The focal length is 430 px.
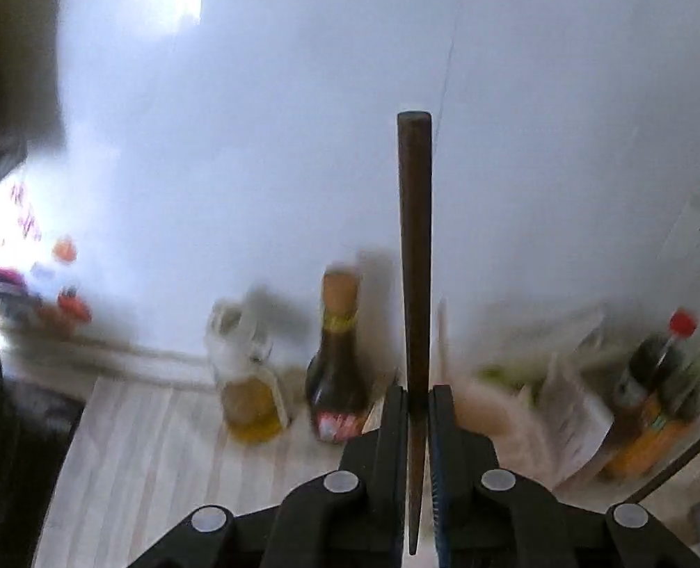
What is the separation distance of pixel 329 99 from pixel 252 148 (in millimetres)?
76

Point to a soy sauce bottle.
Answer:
(338, 363)

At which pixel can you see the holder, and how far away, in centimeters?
(481, 419), 30.7 centimeters

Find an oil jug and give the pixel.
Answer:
[248,377]

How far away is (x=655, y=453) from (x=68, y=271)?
728 millimetres

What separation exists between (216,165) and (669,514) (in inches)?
27.02

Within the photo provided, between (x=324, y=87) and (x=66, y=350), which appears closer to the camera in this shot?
(x=324, y=87)

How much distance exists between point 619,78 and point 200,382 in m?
0.57

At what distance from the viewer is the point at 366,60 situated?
0.930 ft

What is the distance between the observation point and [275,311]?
1.471 feet

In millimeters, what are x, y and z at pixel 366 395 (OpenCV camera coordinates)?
(15, 114, 426)

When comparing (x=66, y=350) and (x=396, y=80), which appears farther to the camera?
(x=66, y=350)

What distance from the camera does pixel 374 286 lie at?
1.367ft

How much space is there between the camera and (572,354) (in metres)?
0.43

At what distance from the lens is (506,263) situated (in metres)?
0.39

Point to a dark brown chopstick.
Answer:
(415, 259)

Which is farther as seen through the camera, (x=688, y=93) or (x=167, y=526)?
(x=167, y=526)

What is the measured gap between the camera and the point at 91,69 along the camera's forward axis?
0.29m

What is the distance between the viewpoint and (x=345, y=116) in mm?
313

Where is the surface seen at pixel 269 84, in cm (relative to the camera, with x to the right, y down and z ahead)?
(-6.6, -15.2, 29.9)

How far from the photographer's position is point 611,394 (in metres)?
0.42
